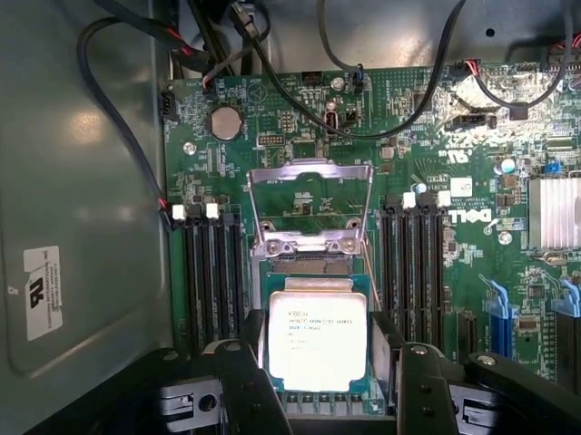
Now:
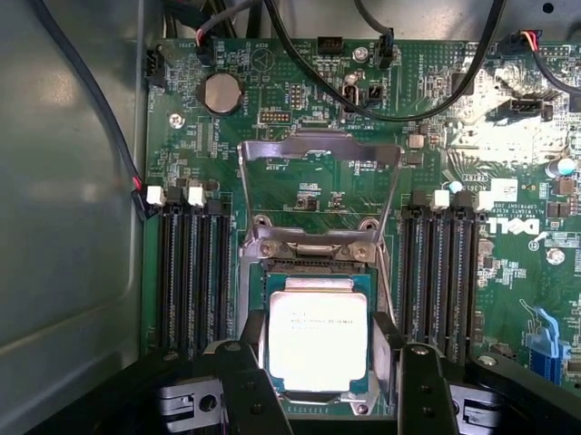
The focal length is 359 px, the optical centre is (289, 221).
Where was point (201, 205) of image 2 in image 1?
[217, 217]
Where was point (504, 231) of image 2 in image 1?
[463, 220]
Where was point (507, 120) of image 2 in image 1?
[460, 129]
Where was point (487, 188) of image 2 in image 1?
[448, 187]
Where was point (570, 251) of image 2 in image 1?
[516, 233]
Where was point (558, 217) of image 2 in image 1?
[506, 206]
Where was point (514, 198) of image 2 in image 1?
[469, 193]
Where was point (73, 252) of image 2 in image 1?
[124, 264]
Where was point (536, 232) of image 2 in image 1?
[489, 219]
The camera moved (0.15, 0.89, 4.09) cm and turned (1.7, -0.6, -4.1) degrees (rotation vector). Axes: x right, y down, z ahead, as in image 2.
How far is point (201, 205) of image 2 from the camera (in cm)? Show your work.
Same point in image 1: (217, 217)
Lens distortion: small
Without the rotation = (217, 217) rotated by (-1.7, 0.6, 4.1) degrees = (221, 223)
Parallax in x = 221 - 201 = 20 px
Pixels from centre = 221 - 289 = -68 px
Depth = (focal length * move right - pixels from centre * move ahead) / parallax = (359 * 0.15 - (-68) * 4.09) / 20 = (53.85 - (-278.12)) / 20 = 331.97 / 20 = 16.6 cm
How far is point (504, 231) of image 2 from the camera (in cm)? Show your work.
Same point in image 1: (463, 220)
Lens distortion: small
Without the rotation = (463, 220) rotated by (-1.7, 0.6, 4.1) degrees = (467, 243)
Parallax in x = 467 - 504 = -37 px
Pixels from centre = 467 - 289 = 178 px
Depth = (focal length * move right - pixels from centre * move ahead) / parallax = (359 * 0.15 - 178 * 4.09) / (-37) = (53.85 - 728.02) / (-37) = -674.17 / (-37) = 18.2 cm
